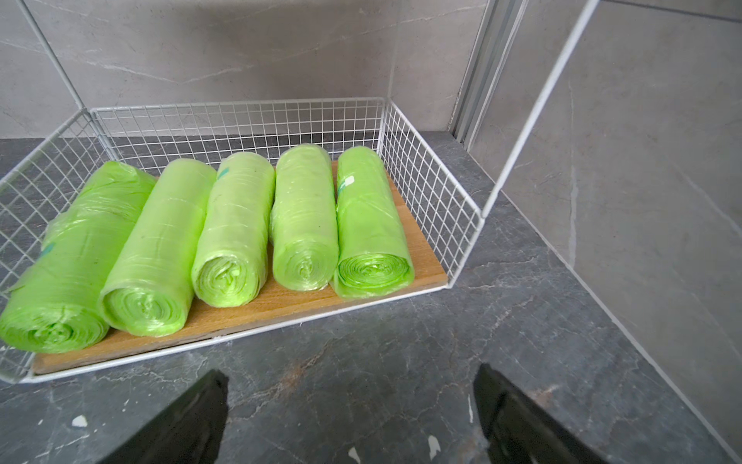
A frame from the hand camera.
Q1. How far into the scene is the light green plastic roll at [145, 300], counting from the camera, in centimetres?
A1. 15.4

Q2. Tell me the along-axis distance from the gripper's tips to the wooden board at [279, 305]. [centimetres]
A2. 8.9

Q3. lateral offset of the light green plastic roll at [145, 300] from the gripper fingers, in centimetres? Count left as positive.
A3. 12.6

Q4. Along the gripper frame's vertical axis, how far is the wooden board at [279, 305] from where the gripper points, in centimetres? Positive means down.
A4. 4.5

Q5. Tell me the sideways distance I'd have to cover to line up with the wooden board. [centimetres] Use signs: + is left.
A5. 6.0

